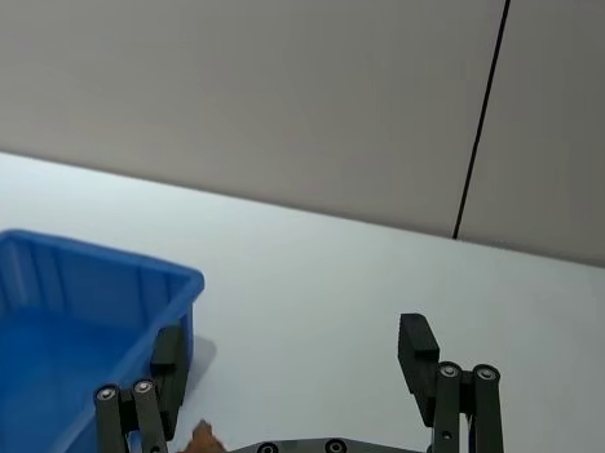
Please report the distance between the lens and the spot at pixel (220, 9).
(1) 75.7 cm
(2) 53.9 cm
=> (2) 53.9 cm
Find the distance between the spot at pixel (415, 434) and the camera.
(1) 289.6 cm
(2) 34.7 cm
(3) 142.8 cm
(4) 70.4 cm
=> (2) 34.7 cm
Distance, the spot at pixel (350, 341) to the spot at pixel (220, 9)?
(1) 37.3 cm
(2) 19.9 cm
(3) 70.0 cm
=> (1) 37.3 cm
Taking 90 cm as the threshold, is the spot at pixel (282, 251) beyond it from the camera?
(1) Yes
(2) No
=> (2) No
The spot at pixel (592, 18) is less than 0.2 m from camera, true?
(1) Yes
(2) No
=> (2) No
